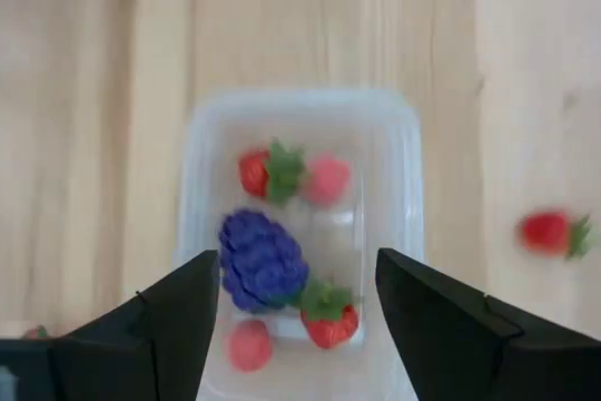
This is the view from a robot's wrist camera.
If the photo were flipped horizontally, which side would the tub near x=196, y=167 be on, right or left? Right.
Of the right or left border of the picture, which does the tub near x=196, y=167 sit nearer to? Left.
